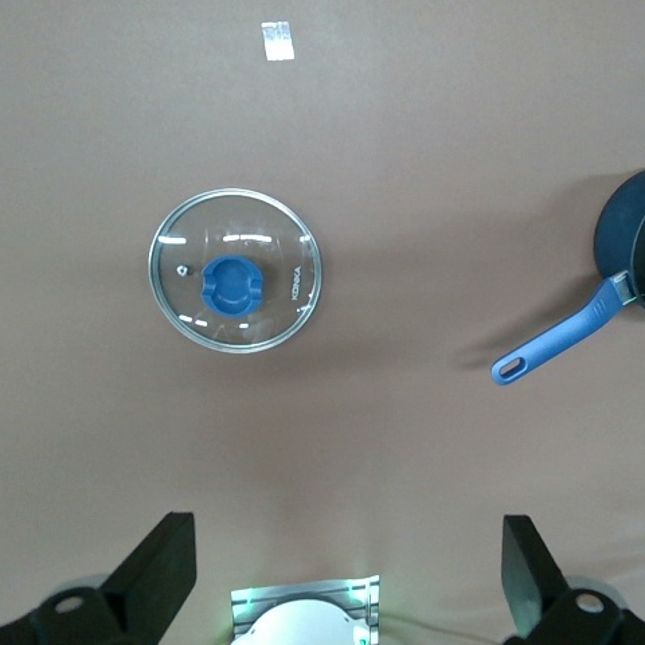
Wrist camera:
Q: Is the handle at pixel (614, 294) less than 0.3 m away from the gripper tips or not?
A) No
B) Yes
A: A
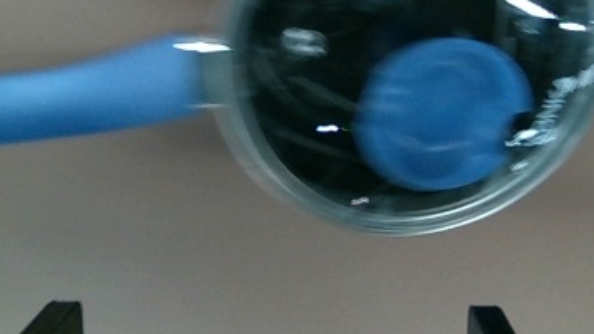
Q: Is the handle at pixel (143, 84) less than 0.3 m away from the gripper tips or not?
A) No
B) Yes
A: B
